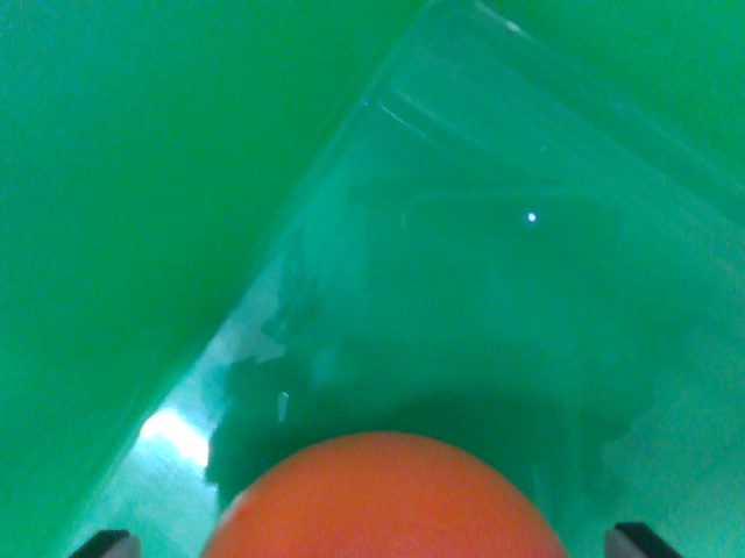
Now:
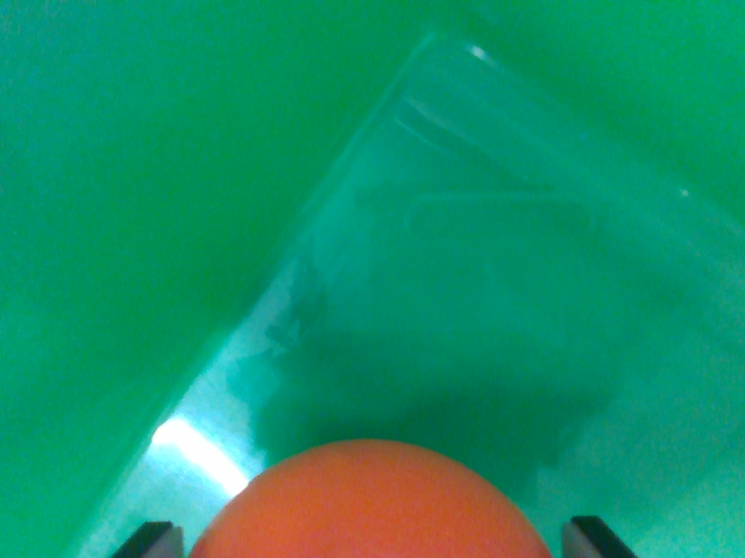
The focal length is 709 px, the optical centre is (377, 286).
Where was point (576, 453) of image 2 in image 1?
[601, 453]
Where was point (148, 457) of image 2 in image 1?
[135, 453]
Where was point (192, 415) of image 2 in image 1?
[183, 408]
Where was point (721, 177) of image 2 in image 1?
out of view
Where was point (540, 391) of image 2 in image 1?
[562, 384]
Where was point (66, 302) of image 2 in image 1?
[30, 271]
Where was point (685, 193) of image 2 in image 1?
[723, 167]
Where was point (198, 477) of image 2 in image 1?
[189, 475]
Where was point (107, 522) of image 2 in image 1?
[90, 524]
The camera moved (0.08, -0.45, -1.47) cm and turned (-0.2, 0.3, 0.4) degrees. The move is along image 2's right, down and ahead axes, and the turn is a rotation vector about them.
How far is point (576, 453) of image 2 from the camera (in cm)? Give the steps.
Match in image 1: (601, 453)
Lens distortion: small
With the camera's turn undone = (601, 453) rotated by (0.2, -0.3, -0.4) degrees = (598, 449)
Disparity in x = 598 - 576 = 22 px
Pixels from centre = 598 - 377 = 221 px
Depth = (focal length * move right - pixels from centre * move ahead) / disparity = (709 * 0.08 - 221 * (-1.47)) / 22 = (56.72 - (-324.87)) / 22 = 381.59 / 22 = 17.3 cm
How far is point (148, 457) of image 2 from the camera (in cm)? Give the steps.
Match in image 1: (135, 453)
Lens distortion: small
With the camera's turn undone = (135, 453) rotated by (0.2, -0.3, -0.4) degrees = (132, 452)
Disparity in x = 132 - 148 = -16 px
Pixels from centre = 132 - 377 = -245 px
Depth = (focal length * move right - pixels from centre * move ahead) / disparity = (709 * 0.08 - (-245) * (-1.47)) / (-16) = (56.72 - 360.15) / (-16) = -303.43 / (-16) = 19.0 cm
